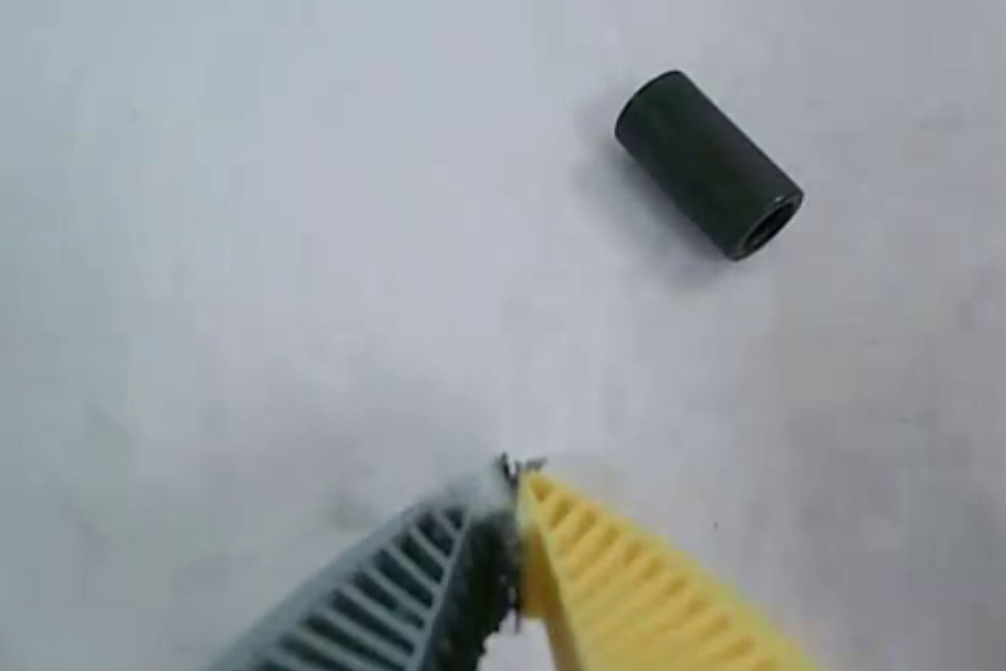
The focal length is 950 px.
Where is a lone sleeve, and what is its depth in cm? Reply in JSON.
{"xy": [710, 169], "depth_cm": 17.9}
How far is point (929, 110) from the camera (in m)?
0.202
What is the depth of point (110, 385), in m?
0.175
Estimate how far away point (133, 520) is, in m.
0.165
